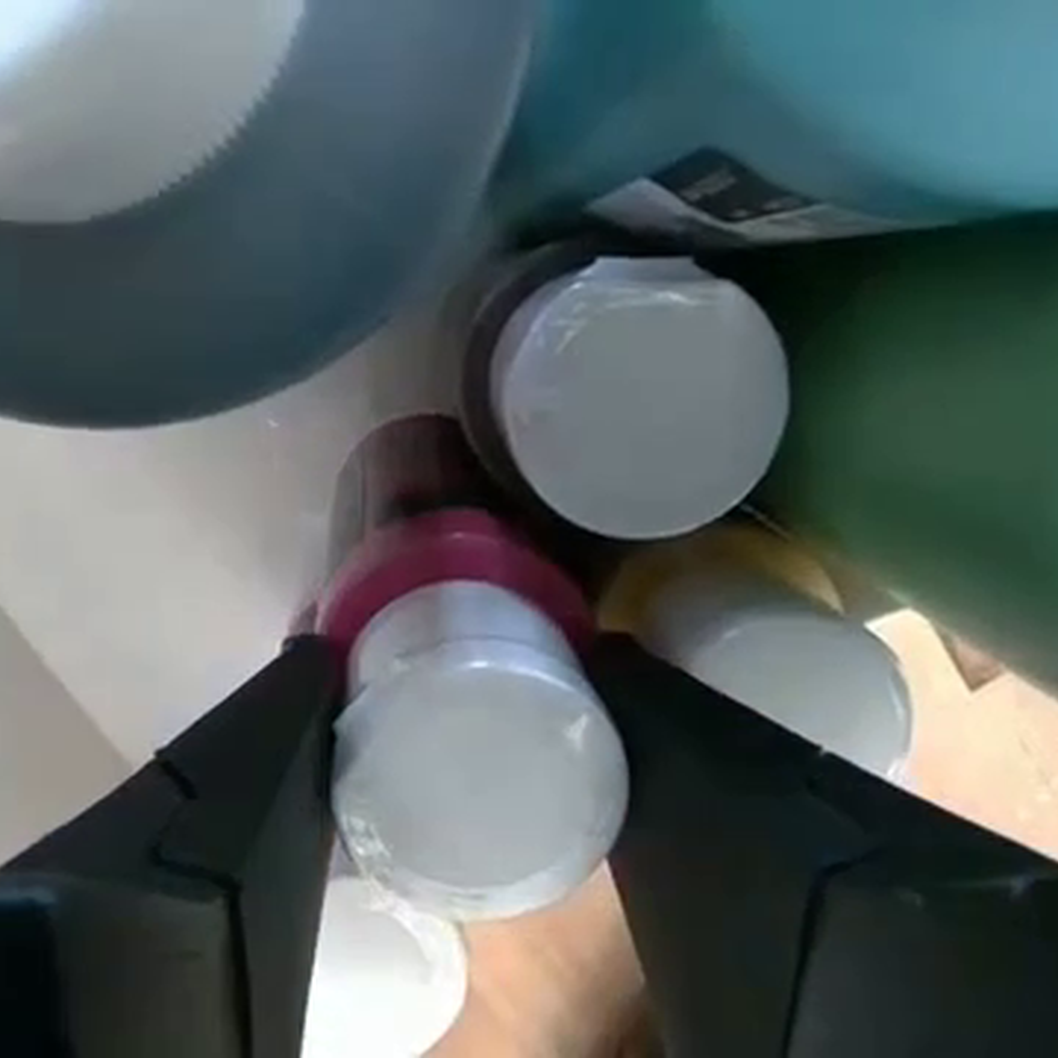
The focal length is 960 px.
<question>What's the grasp width for the white cap located at (639, 357), in centimetres? Leave out the unit.</question>
<answer>2.7</answer>
<question>Could you estimate how far the white cap located at (639, 357) is from the camera, in centimetres? Leave out the unit.</question>
<answer>8.8</answer>
